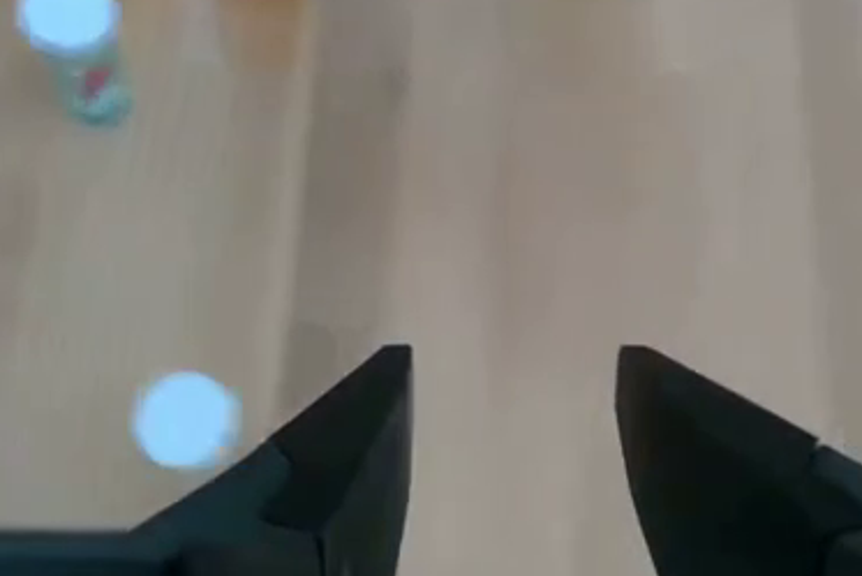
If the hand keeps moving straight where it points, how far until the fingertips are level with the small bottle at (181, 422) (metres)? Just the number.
0.082
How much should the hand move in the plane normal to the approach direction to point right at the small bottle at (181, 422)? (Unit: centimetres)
8.2 to the left, 5.7 down
